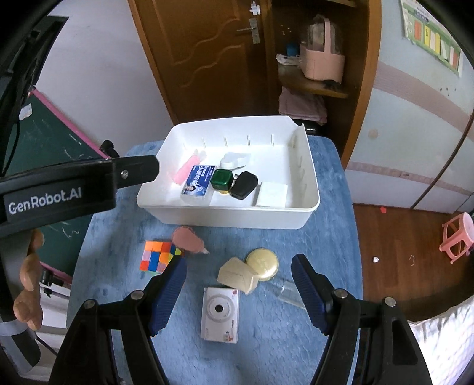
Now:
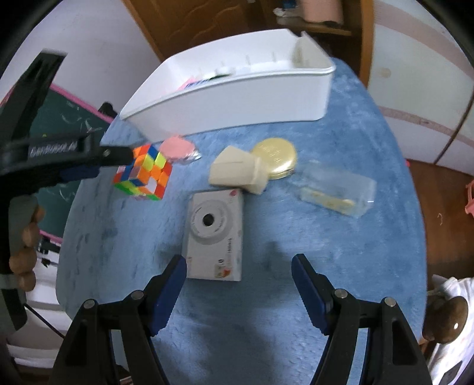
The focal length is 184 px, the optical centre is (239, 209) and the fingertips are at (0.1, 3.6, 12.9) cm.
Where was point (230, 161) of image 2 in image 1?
[234, 272]
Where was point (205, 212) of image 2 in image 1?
[217, 303]
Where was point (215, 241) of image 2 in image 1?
[223, 321]
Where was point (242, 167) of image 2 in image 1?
[242, 280]
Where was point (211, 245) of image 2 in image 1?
[221, 323]
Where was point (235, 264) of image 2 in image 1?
[235, 334]
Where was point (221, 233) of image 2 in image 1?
[227, 317]
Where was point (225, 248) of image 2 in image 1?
[230, 325]
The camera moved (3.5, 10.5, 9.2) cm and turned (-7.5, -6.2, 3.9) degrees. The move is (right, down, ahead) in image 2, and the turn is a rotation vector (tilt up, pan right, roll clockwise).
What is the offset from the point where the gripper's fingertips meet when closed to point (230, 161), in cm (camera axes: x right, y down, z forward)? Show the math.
In image 1: (234, 272)
Lens distortion: small
With the camera's turn undone = (234, 272) rotated by (7.5, 6.2, -3.9) degrees = (257, 246)
Shift in y = 246 - 161 = 85 px
Pixels from centre = 246 - 209 = 37 px
Depth = (focal length * move down - pixels from centre * move ahead) / shift = (184 * 10.5 - 37 * 9.2) / 85 = (1932 - 340.4) / 85 = 1591.6 / 85 = 18.7 cm
Right of the camera = (x - centre x) * depth / focal length = (230 - 239) * 18.7 / 184 = -0.9 cm
Down from the camera = (y - centre y) * depth / focal length = (161 - 209) * 18.7 / 184 = -4.9 cm
Offset = (right, down, depth) - fingertips = (-0.9, -4.9, 18.7) - (0.1, 3.6, 12.9) = (-1.0, -8.5, 5.8) cm
Is that point where the fingertips would close? no
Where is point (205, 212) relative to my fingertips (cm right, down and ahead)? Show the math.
In image 1: (217, 303)
Lens distortion: too large to triangulate
Depth by eye ≈ 17.2 cm
Right of the camera = (x - centre x) * depth / focal length = (205 - 239) * 17.2 / 184 = -3.2 cm
Down from the camera = (y - centre y) * depth / focal length = (212 - 209) * 17.2 / 184 = 0.3 cm
Offset = (right, down, depth) - fingertips = (-3.2, 0.3, 17.2) - (0.1, 3.6, 12.9) = (-3.3, -3.3, 4.3) cm
Is that point where the fingertips would close? no
